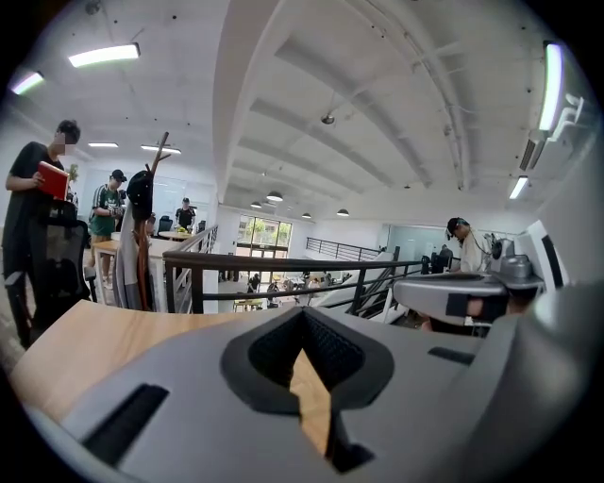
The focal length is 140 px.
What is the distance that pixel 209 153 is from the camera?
3.52m

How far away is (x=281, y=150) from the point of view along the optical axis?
387.1cm

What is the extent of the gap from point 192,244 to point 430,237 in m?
7.28

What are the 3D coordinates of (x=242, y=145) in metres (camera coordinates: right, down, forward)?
(-1.655, -2.594, 3.368)

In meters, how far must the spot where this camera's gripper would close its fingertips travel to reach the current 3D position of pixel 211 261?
0.71

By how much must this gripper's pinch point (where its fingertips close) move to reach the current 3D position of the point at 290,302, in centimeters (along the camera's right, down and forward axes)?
(-47.5, 247.9, 529.6)

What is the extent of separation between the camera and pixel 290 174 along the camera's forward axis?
5.16m

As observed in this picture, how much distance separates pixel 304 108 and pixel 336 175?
3079mm

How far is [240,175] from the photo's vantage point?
17.386 feet

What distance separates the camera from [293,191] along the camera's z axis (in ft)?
20.84

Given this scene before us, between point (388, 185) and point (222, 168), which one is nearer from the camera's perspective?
point (222, 168)

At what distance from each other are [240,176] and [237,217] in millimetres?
1778

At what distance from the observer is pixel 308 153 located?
3.90m

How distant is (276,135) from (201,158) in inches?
97.96

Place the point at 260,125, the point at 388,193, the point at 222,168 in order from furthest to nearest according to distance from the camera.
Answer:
the point at 388,193, the point at 260,125, the point at 222,168

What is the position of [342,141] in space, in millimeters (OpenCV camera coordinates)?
(1026, -2488, 3159)

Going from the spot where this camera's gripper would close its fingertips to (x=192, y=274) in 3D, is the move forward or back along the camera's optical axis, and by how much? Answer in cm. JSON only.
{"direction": "forward", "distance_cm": 49.1}

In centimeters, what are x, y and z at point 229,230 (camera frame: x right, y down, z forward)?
(-322.7, -38.2, 598.3)

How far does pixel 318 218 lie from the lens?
703.1 centimetres

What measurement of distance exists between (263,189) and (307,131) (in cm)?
380.9

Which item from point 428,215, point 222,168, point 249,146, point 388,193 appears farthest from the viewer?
point 388,193

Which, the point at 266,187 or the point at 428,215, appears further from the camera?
the point at 266,187

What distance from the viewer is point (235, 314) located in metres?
0.61

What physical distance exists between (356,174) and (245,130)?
3.82 metres

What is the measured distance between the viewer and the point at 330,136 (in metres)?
3.04

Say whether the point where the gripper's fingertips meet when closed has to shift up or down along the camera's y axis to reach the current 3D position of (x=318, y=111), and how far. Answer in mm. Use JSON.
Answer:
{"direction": "up", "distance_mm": 2595}

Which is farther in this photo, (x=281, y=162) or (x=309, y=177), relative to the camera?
(x=309, y=177)
